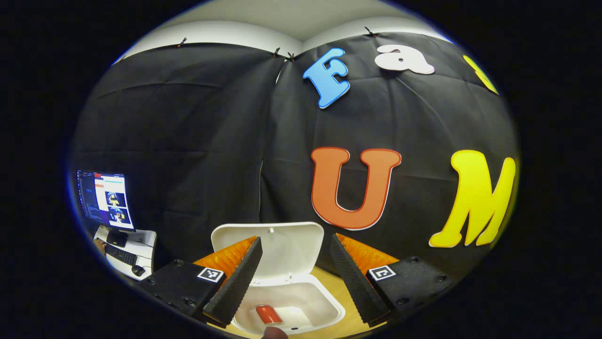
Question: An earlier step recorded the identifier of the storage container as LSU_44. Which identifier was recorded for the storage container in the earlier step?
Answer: The identifier recorded for the storage container was LSU_44.

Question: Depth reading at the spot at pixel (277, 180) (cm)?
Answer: about 64 cm

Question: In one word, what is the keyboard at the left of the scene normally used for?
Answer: Typing

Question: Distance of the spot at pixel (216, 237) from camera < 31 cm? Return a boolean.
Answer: true

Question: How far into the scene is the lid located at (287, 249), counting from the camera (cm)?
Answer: about 23 cm

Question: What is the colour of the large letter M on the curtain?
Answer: Yellow

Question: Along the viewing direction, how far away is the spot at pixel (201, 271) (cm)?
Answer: about 6 cm

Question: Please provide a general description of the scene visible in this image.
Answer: A two-jawed gripper is positioned in front of an open white container that holds a small red object. Behind it hangs a dark curtain decorated with large colourful letters. A lit computer screen and a keyboard are visible at the left.

